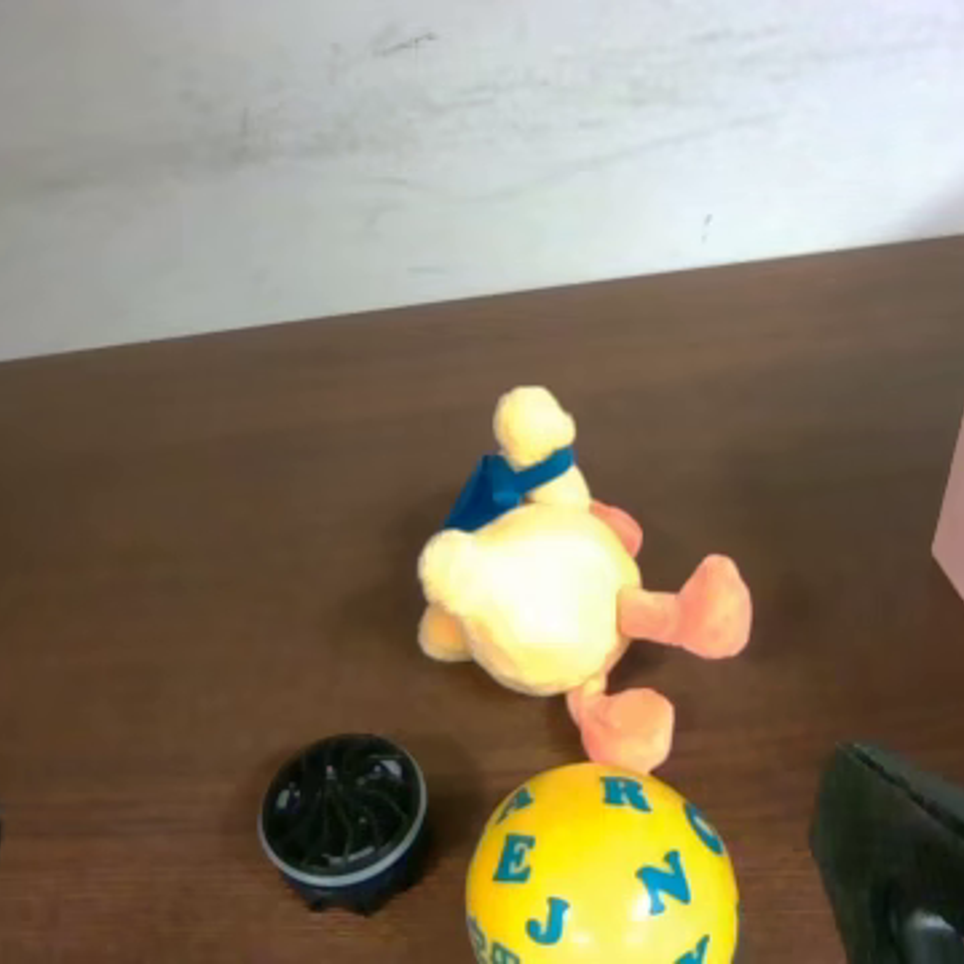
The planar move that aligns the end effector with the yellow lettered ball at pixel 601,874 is 46 millimetres to the right and 102 millimetres down.
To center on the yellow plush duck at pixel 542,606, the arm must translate right.
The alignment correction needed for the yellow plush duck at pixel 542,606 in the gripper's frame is 43 millimetres to the right and 89 millimetres down.
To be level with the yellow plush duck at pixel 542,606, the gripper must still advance 168 millimetres.
